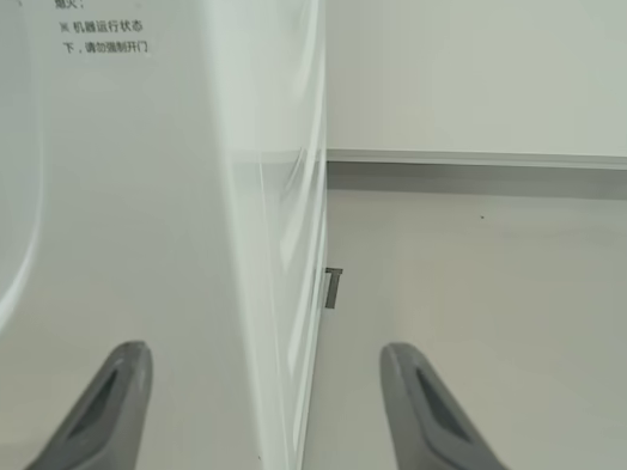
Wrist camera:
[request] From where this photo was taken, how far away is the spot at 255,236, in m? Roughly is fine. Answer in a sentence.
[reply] The spot at 255,236 is at a depth of 0.27 meters.
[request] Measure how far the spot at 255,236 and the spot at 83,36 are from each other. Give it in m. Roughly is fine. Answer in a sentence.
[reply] Measured point to point, the spot at 255,236 and the spot at 83,36 are 0.11 meters apart.
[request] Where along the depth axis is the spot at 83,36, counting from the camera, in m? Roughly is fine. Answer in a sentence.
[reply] In this image, the depth of the spot at 83,36 is roughly 0.20 meters.
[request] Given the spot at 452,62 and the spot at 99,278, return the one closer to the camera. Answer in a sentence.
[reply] From the camera's viewpoint, the closer of the spot at 452,62 and the spot at 99,278 is the spot at 99,278.
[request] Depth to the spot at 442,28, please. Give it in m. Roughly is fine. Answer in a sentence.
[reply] Measured from the camera, the spot at 442,28 is 0.79 meters away.
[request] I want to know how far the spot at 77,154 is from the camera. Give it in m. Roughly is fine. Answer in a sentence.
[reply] The camera's distance to the spot at 77,154 comes out to 0.22 meters.
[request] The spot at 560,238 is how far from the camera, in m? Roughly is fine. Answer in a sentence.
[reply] In camera coordinates, the spot at 560,238 has a depth of 0.86 meters.
